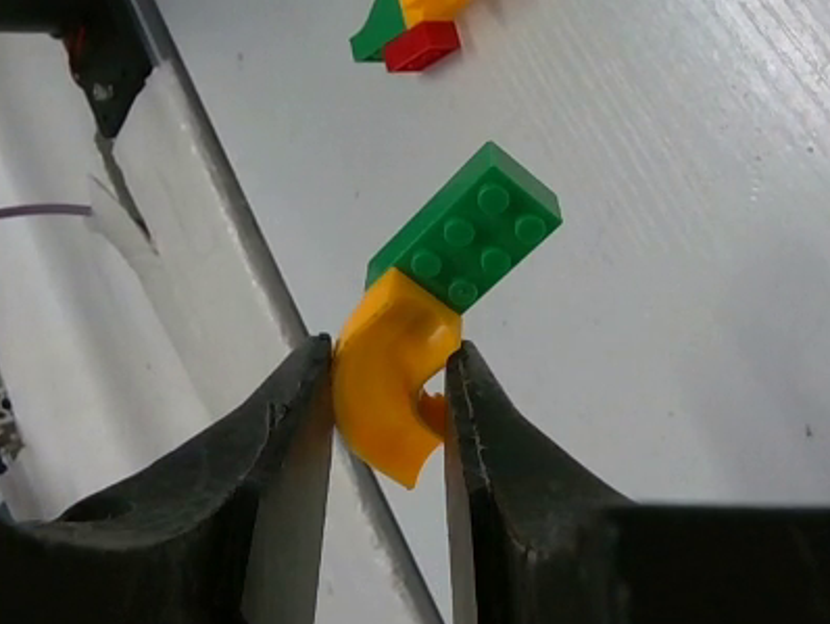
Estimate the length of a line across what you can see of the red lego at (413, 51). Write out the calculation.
Physical size ~ 2.9 cm
Opposite edges: (385, 68), (455, 26)
Size in pixels = sqrt((455 - 385)**2 + (68 - 26)**2) = 82 px
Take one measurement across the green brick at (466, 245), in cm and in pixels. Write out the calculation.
Physical size ~ 1.7 cm
Opposite edges: (425, 204), (499, 278)
Size in pixels = sqrt((499 - 425)**2 + (278 - 204)**2) = 105 px
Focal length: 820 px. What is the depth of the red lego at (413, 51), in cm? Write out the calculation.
Distance = focal length * physical size / size in pixels = 820 * 2.9 / 82 = 29.0 cm
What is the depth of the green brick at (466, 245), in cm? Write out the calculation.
Distance = focal length * physical size / size in pixels = 820 * 1.7 / 105 = 13.3 cm
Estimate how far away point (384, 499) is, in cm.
37.3
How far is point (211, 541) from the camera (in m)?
0.066
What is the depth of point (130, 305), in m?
0.559
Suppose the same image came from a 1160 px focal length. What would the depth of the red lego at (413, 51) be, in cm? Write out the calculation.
Distance = focal length * physical size / size in pixels = 1160 * 2.9 / 82 = 41.0 cm
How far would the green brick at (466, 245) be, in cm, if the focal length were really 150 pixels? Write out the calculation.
Distance = focal length * physical size / size in pixels = 150 * 1.7 / 105 = 2.4 cm
